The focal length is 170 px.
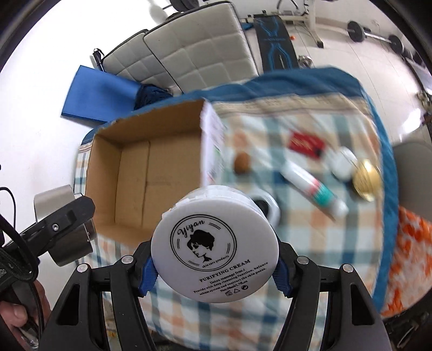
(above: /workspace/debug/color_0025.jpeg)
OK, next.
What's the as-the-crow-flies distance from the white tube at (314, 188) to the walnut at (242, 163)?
0.132 metres.
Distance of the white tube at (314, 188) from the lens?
0.228 metres.
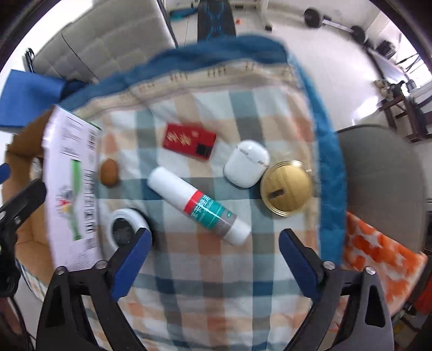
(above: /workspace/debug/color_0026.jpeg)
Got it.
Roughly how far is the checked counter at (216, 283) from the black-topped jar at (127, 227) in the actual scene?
0.140 metres.
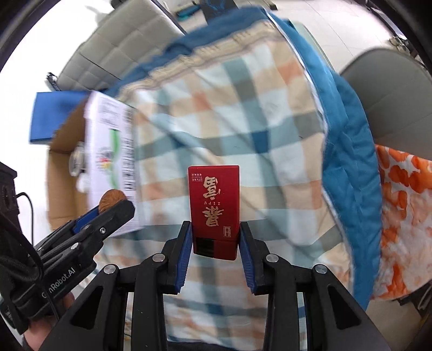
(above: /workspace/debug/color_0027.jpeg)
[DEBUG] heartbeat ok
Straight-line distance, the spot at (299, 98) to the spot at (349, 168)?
0.099 metres.
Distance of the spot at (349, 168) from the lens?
0.146 metres.
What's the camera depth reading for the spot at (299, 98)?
0.154 metres.
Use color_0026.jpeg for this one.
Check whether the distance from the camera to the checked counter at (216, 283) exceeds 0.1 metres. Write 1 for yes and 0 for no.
1
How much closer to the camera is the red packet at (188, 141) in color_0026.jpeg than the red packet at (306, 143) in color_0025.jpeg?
0.046 metres.
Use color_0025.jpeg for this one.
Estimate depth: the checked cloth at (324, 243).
0.219 metres.
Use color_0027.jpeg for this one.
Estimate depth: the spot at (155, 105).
0.245 metres.
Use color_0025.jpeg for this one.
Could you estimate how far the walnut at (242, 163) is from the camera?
0.290 metres.
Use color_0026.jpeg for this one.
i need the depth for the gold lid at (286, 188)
0.171 metres.
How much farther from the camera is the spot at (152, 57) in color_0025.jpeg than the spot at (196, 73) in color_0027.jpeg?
0.397 metres.
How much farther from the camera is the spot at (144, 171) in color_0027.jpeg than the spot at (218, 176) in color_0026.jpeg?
0.057 metres.
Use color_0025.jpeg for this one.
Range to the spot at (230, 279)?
0.083 metres.
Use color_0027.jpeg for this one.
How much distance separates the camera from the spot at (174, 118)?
0.231 metres.
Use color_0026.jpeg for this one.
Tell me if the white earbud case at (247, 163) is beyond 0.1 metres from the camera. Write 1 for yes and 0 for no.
1
